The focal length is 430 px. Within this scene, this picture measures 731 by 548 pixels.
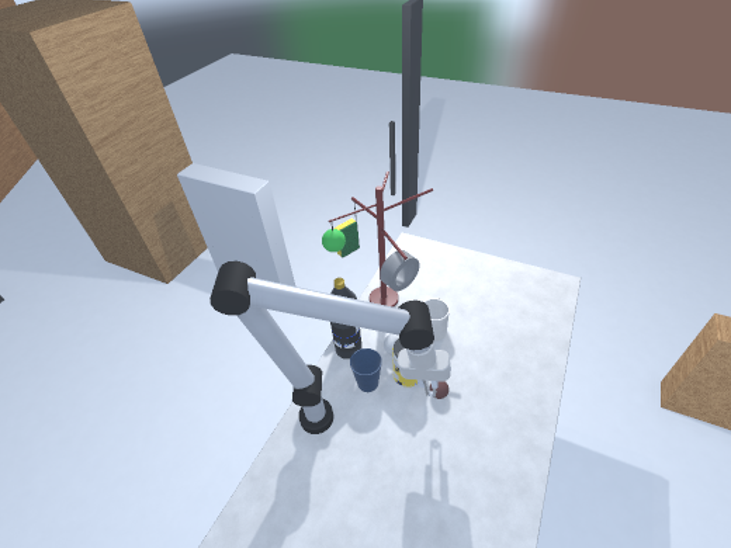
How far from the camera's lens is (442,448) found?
114.0cm

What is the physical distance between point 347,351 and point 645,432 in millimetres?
1581

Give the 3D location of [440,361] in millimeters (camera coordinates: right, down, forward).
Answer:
(178, 208, 1002)

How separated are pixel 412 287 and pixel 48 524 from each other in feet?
6.084

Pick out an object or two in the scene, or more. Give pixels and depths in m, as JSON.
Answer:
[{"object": "cup", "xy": [366, 366], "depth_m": 1.291}]

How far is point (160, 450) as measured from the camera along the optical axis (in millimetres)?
2058

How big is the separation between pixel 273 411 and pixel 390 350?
3.611 ft

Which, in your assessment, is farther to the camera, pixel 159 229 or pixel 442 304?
pixel 159 229

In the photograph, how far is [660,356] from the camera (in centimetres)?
224.2

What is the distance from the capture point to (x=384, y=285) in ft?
4.820

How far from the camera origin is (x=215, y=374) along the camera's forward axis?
2.340 metres

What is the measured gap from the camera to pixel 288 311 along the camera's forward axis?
845mm

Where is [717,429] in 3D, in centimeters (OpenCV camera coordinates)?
(163.8, 72.4, 195.0)

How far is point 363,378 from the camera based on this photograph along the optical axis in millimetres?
1201

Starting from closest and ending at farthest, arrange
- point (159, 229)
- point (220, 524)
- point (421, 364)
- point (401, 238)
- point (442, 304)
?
point (421, 364), point (220, 524), point (442, 304), point (401, 238), point (159, 229)

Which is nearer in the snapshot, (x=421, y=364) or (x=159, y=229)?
(x=421, y=364)

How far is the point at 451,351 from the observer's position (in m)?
1.355

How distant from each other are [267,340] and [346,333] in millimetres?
384
